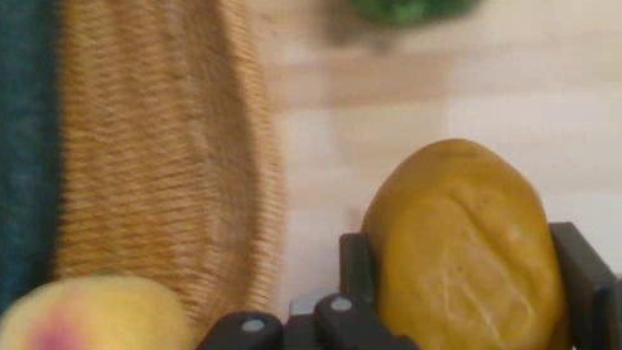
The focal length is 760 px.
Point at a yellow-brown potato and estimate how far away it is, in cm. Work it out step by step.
Location: (454, 225)
Edges: (380, 285), (554, 252)
Span in the image = √((554 - 380)² + (285 - 252)²) = 177 px
Physical span ≈ 3.8 cm
Distance = focal length · physical span / span in the image = 760 · 3.8 / 177 = 16.3 cm
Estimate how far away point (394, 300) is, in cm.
16.1
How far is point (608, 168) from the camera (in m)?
0.344
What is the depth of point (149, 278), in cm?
36.5
